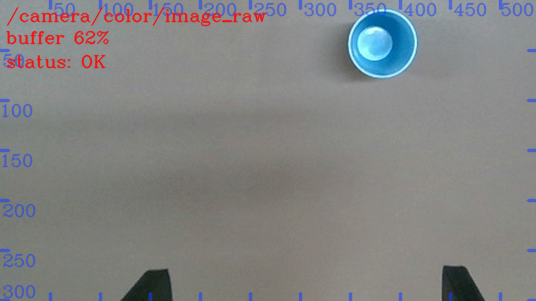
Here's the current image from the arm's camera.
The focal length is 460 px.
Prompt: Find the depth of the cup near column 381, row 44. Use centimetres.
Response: That's 62.5 centimetres.

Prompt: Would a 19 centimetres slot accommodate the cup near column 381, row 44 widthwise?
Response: Yes

